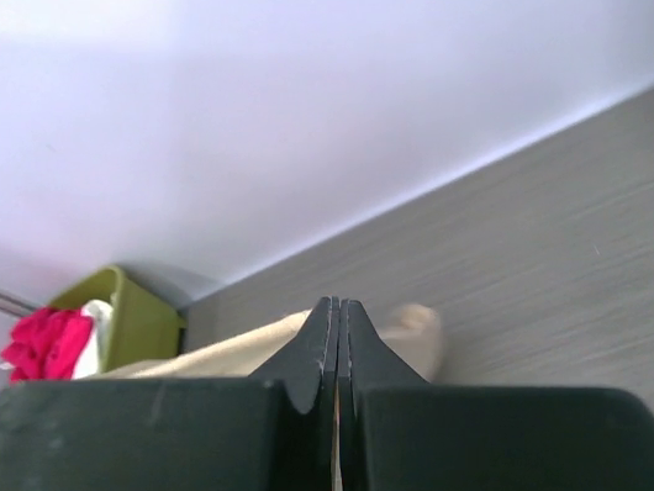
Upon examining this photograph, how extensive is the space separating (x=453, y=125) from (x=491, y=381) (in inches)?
13.85

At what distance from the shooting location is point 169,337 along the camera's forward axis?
884mm

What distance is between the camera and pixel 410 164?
2.394 ft

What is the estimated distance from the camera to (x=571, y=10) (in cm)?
55.3

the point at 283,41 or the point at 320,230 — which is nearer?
the point at 283,41

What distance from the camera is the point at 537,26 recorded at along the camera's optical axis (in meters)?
0.57

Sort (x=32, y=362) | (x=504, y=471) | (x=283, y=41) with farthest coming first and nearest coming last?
(x=32, y=362) > (x=283, y=41) > (x=504, y=471)

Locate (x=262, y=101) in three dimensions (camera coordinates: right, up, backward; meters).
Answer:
(-0.083, 0.186, -0.631)

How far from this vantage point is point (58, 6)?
524mm

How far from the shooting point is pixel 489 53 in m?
0.59

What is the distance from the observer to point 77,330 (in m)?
0.81

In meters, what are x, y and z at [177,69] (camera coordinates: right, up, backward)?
(-0.180, 0.212, -0.590)

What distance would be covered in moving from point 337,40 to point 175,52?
0.19 m

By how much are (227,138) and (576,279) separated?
0.48 metres

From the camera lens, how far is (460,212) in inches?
27.42

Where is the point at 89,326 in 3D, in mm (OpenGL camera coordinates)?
(-395, -135, -817)

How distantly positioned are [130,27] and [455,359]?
541 millimetres

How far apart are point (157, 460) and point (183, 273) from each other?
2.999ft

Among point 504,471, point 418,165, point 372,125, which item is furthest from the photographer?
point 418,165

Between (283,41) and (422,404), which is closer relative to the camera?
(422,404)

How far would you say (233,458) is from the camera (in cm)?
3.3

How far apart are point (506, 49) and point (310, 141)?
28.1 cm

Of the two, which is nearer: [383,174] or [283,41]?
[283,41]
